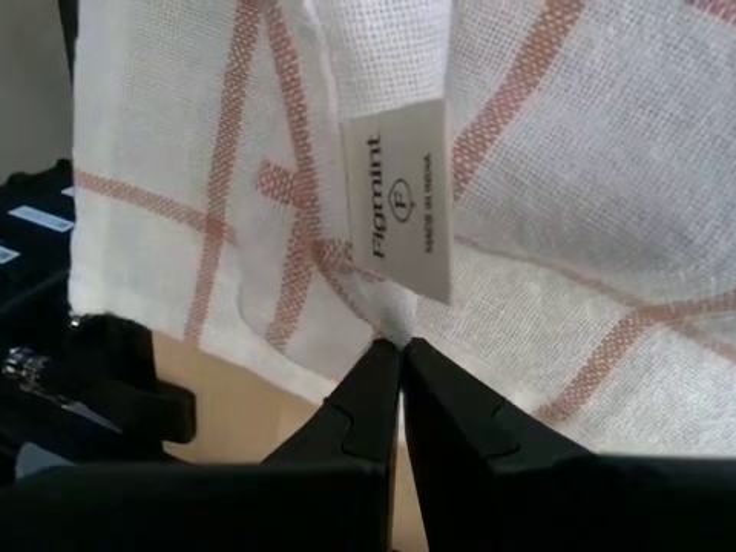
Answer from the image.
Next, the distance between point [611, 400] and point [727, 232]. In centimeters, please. 4.8 centimeters.
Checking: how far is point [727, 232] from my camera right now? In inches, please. 3.9 inches.
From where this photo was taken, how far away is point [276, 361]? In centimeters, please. 15.4 centimeters.
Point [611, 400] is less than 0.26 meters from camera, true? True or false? True.
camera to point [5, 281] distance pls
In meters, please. 0.261 meters.
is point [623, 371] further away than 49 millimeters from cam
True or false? True.
